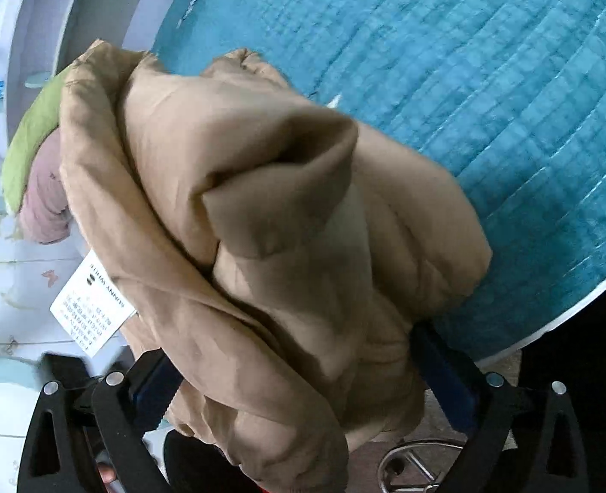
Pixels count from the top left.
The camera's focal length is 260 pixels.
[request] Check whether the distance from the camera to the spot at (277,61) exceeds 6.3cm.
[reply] Yep.
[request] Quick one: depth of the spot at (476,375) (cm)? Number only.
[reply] 6.4
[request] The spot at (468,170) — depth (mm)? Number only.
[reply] 77
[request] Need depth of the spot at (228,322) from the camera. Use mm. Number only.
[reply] 68
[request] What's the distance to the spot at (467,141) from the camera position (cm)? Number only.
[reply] 7.4
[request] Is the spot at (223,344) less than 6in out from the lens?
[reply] Yep.
